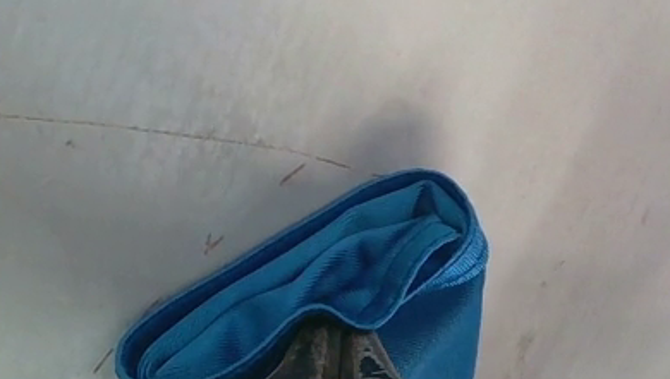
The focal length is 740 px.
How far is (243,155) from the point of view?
125 millimetres

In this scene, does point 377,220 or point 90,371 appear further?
point 377,220

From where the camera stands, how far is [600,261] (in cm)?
25.4

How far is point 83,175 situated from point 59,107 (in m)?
0.01

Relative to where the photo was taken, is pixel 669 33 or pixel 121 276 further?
pixel 669 33

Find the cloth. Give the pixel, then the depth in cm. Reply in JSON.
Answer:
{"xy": [373, 258], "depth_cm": 14.1}

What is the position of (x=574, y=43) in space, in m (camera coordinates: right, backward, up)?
(0.059, -0.183, 0.036)

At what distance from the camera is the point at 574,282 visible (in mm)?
246

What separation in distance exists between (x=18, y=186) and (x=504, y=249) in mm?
137

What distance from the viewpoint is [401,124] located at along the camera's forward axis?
0.15 m

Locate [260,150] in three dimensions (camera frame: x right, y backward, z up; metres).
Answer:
(-0.013, -0.128, 0.007)

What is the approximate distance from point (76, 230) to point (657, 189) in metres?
0.22

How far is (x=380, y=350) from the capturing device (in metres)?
0.12

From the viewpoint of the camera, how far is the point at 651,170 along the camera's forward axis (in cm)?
25.3

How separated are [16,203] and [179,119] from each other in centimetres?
2.7

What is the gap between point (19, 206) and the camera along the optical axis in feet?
0.33

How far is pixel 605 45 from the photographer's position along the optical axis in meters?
0.20

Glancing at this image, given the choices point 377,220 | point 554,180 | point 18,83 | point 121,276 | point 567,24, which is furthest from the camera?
point 554,180
